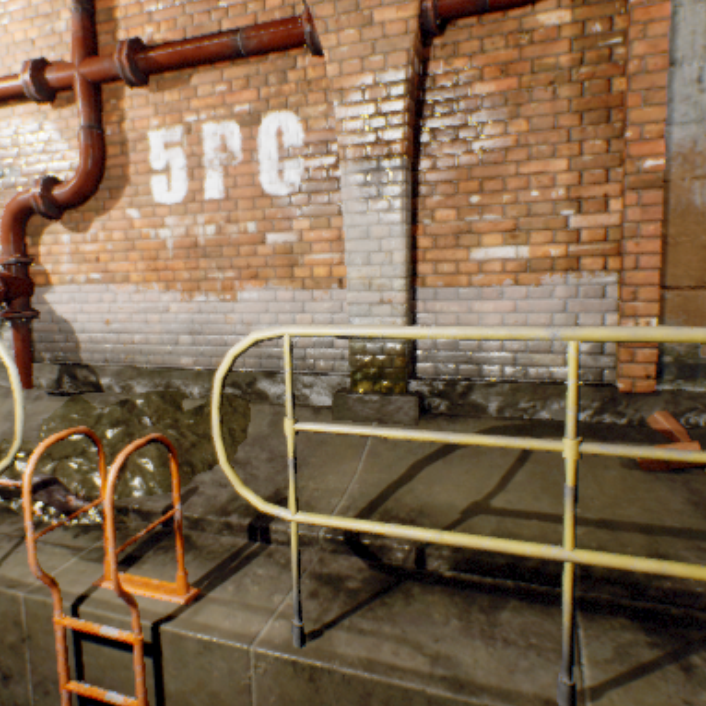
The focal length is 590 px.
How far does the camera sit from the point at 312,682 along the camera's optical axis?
2.37 m

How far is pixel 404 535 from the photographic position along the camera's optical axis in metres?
2.23

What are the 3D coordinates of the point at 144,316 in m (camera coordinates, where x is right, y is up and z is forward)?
(-1.86, 0.33, 5.04)

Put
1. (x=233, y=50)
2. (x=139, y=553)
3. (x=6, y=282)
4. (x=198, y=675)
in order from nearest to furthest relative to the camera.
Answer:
1. (x=198, y=675)
2. (x=139, y=553)
3. (x=233, y=50)
4. (x=6, y=282)

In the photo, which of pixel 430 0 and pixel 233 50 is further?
pixel 233 50

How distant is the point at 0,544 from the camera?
3.26m

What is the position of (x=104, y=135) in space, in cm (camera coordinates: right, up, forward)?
(-216, 189, 485)

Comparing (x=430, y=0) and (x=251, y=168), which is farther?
(x=251, y=168)

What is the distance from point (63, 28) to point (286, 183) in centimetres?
255

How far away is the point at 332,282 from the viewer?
4514 mm

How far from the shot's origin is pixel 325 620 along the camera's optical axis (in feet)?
8.61

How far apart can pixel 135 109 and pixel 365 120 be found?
6.92 ft

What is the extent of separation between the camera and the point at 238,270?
4717 millimetres

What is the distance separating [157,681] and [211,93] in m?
4.05

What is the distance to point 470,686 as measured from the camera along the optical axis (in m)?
2.25

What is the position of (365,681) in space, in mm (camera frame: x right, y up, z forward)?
(35, -1244, 2300)

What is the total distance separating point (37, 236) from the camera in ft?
17.2

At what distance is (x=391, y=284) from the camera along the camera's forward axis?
13.8 feet

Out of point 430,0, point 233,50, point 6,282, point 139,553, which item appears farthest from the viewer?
point 6,282

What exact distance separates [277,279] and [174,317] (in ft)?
3.40

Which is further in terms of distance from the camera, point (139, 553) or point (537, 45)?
point (537, 45)

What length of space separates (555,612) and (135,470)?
2.56m

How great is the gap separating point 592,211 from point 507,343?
1.01m
